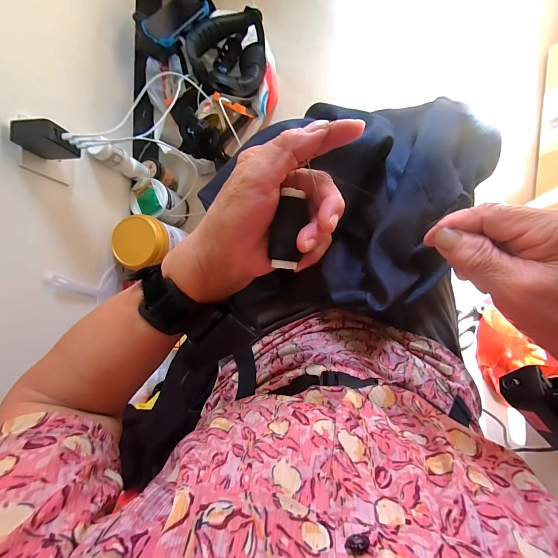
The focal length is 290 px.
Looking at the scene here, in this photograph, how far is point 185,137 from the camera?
63.9 cm

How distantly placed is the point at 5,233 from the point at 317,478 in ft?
1.73

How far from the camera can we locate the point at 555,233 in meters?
0.14

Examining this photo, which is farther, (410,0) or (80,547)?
(410,0)

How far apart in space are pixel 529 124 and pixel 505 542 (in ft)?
2.85

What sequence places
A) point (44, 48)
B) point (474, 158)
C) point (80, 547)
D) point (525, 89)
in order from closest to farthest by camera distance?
point (80, 547) < point (474, 158) < point (44, 48) < point (525, 89)

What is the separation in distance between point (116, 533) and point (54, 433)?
0.08 meters

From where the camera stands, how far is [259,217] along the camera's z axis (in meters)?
0.19

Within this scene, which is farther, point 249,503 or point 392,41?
point 392,41

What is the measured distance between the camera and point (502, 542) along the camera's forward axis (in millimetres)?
150

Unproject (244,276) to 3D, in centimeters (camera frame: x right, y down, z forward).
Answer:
(-2.6, -0.1, 22.2)

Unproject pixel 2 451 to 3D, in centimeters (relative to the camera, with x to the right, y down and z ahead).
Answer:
(-16.4, 10.4, 17.6)

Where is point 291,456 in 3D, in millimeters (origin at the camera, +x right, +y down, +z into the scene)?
(9, 117, 187)

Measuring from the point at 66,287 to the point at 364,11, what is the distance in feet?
3.21

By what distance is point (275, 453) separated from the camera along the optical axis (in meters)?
0.19

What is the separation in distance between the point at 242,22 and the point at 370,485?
886 mm

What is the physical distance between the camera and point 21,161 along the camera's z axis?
1.584 feet

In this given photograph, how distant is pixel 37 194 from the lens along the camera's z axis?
508 millimetres

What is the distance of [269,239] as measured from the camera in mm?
208

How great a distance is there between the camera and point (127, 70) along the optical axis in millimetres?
733

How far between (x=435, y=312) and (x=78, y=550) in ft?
1.17

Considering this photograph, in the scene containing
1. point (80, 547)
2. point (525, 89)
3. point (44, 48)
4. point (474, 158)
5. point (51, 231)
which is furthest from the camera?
point (525, 89)

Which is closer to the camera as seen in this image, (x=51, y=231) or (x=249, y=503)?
(x=249, y=503)
